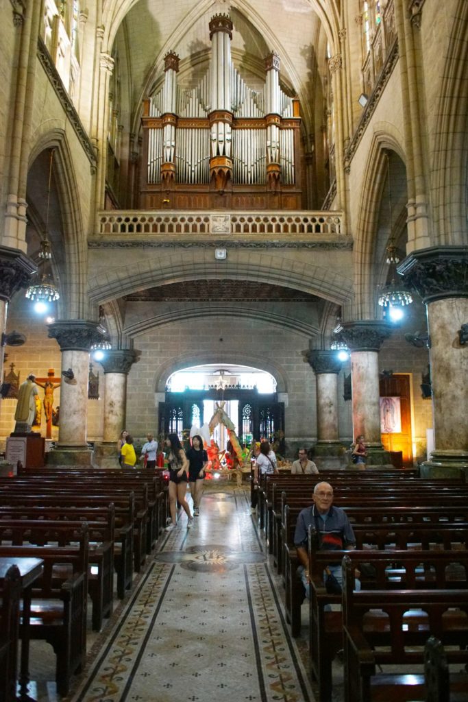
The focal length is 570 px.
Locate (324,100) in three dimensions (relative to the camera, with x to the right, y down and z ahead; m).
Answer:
(3.33, -9.22, 20.89)

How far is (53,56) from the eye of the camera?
13305 millimetres

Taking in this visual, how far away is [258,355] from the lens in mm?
20812

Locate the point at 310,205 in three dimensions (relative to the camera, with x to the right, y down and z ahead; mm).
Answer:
(2911, -5524, 21531)

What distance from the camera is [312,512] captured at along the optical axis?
4.40 meters

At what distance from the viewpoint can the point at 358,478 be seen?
965 cm

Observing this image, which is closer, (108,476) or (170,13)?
(108,476)

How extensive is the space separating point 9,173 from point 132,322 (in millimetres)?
10795

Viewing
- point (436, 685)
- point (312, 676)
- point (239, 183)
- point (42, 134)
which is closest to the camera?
point (436, 685)

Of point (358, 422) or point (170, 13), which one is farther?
point (170, 13)

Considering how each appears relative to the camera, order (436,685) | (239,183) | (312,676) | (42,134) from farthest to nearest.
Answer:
(239,183), (42,134), (312,676), (436,685)

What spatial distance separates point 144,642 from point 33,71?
9808 mm

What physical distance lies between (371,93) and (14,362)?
14.4 metres

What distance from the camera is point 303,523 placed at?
4363 millimetres

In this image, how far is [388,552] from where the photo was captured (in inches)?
136

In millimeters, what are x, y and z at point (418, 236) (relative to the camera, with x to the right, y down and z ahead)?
(3144, -1946, 9680)

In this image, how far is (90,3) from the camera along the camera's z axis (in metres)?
16.0

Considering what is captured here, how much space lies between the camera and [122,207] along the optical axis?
21.3 metres

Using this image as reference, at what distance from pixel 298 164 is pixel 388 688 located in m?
17.9

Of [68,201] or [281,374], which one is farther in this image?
[281,374]

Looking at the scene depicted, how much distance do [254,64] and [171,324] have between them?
11498 mm

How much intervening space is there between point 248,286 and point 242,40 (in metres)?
11.6

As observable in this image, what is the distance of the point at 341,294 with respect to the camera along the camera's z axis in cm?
1475
